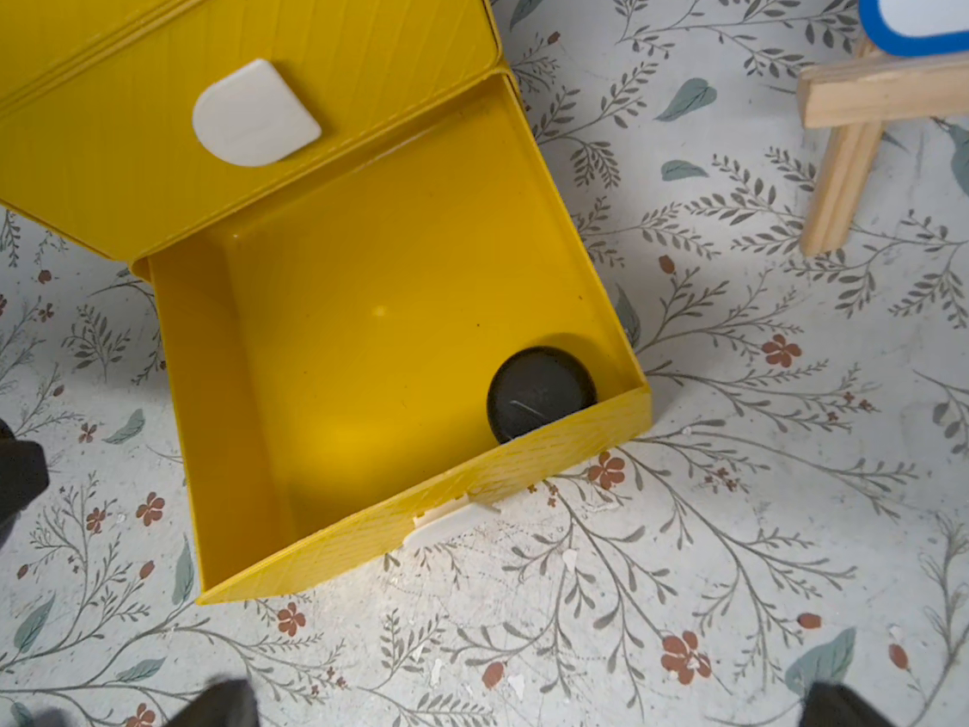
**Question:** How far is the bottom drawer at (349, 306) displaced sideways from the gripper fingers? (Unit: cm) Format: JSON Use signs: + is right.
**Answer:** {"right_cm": -10.2}

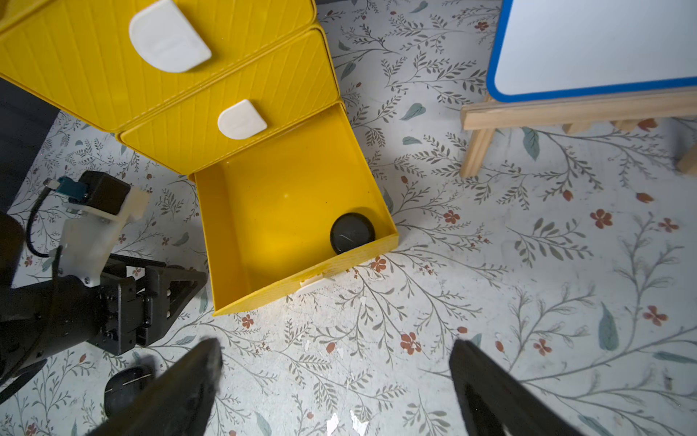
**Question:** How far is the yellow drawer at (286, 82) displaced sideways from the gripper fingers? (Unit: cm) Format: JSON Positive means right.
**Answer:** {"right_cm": -4.6}

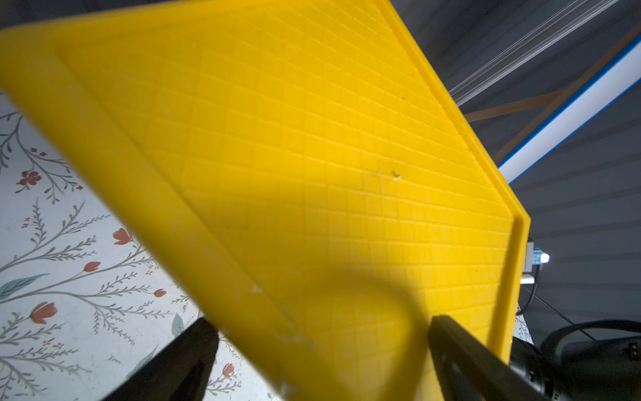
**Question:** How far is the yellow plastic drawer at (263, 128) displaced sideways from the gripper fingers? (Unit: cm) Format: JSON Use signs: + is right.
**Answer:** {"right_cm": -2.1}

